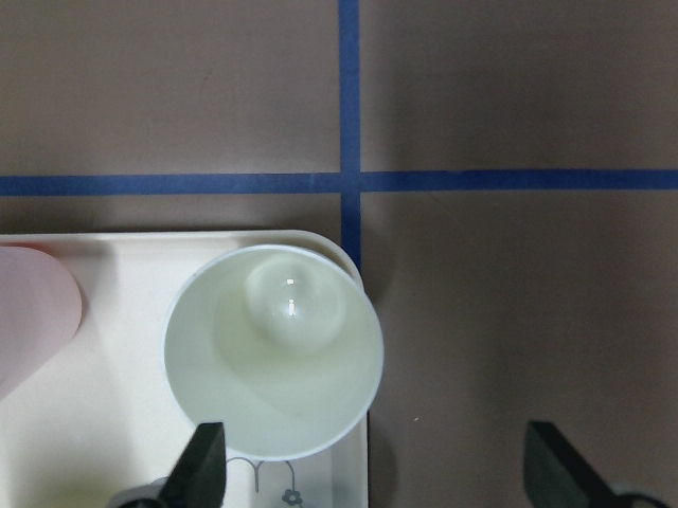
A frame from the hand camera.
**Does the spot at pixel x=548, y=122 lie beyond 50 cm of the camera?**
no

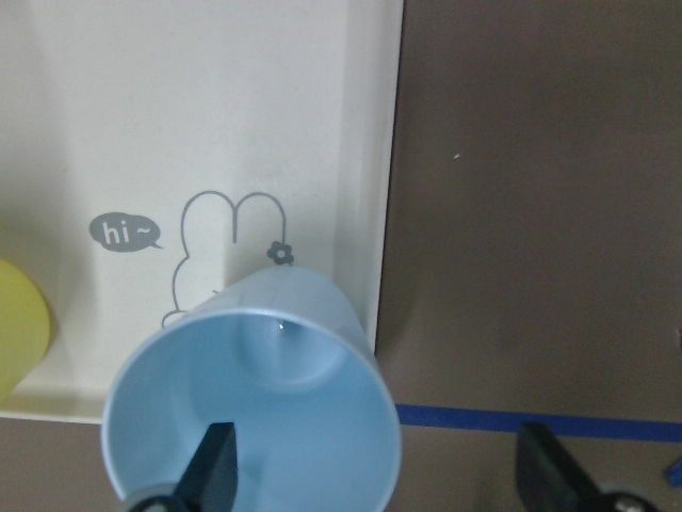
**Does the spot at pixel x=661, y=161 lie beyond 10 cm of the camera?**
yes

